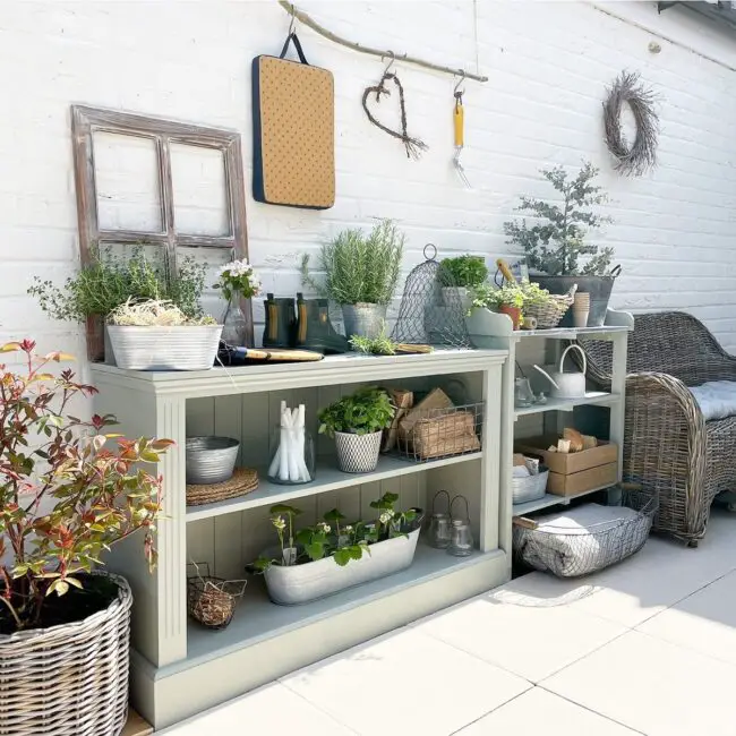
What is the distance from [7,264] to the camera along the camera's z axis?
2012 mm

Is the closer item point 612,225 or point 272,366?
point 272,366

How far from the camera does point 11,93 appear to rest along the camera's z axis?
78.6 inches

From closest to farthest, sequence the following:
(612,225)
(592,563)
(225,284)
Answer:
(225,284)
(592,563)
(612,225)

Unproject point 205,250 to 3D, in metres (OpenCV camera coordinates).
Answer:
(-0.51, -0.37, 2.38)

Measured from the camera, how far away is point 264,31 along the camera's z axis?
2.48 meters

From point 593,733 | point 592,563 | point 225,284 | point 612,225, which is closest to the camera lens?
point 593,733

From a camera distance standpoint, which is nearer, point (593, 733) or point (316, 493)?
point (593, 733)

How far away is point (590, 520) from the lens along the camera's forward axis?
2939mm

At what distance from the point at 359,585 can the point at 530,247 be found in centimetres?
162

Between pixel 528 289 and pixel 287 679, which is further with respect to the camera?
pixel 528 289

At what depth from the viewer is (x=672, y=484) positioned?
10.3ft

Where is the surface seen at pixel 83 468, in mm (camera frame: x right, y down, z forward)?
(-617, 217, 1654)

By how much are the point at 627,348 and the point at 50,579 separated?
2824mm

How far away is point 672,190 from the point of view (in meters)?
4.19

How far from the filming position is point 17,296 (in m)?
2.04

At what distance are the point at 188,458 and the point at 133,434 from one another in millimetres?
195

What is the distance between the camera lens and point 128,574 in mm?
1993

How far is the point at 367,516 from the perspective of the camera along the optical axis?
2812 millimetres

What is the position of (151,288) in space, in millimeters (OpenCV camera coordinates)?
(-573, -211, 2016)

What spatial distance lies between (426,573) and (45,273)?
4.89ft

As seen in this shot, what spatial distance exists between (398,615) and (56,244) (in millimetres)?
1496

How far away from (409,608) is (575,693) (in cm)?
60
